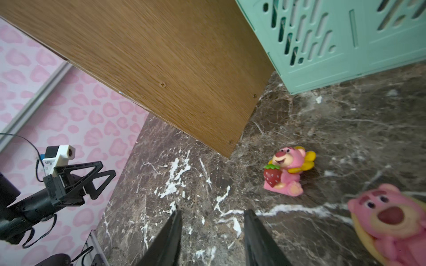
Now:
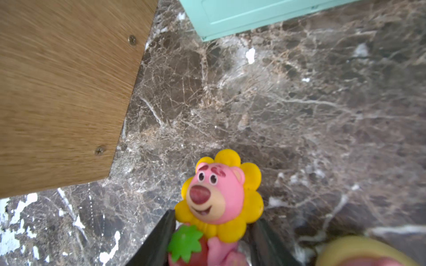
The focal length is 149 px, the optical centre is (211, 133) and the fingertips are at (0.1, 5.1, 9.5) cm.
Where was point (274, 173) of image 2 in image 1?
[329, 157]
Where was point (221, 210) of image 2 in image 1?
[290, 161]
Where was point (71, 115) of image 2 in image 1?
[227, 122]
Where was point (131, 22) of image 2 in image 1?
[255, 88]
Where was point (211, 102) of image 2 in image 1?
[293, 122]
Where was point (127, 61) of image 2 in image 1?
[250, 104]
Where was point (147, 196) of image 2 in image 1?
[249, 168]
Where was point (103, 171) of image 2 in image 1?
[228, 153]
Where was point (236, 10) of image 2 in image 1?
[309, 80]
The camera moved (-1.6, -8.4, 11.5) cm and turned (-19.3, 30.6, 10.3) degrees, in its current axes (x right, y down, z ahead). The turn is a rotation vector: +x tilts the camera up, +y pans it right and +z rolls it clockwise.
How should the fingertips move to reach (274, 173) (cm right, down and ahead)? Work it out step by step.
Match in image 1: (329, 157)
Lens distortion: small
Corrected for the turn = (329, 157) rotated by (19.3, -30.6, -10.3) degrees = (230, 95)
Shift in y = 95 − 173 = -78 px
Pixels from centre = 95 − 133 = -38 px
Depth = (focal length × move down − pixels from centre × move ahead) / shift = (149 × (-8.4) − (-38) × 11.5) / (-78) = (-1251.6 − (-437)) / (-78) = -814.6 / (-78) = 10.4 cm
Right of the camera ≈ 4.4 cm
Down from the camera ≈ 2.6 cm
From the fingertips = (right, down, depth) − fingertips = (4.4, 2.6, 10.4) − (0.1, 5.1, 9.5) = (4.3, -2.5, 0.9) cm
If I closed now, would that point be between the fingertips? no
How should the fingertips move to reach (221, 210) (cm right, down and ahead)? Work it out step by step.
Match in image 1: (290, 161)
Lens distortion: small
Corrected for the turn = (290, 161) rotated by (19.3, -30.6, -10.3) degrees = (203, 103)
Shift in y = 103 − 210 = -107 px
Pixels from centre = 103 − 133 = -30 px
Depth = (focal length × move down − pixels from centre × move ahead) / shift = (149 × (-8.4) − (-30) × 11.5) / (-107) = (-1251.6 − (-345)) / (-107) = -906.6 / (-107) = 8.5 cm
Right of the camera ≈ 0.6 cm
Down from the camera ≈ 4.1 cm
From the fingertips = (right, down, depth) − fingertips = (0.6, 4.1, 8.5) − (0.1, 5.1, 9.5) = (0.5, -1.0, -1.0) cm
If I closed now, would that point be between the fingertips? maybe
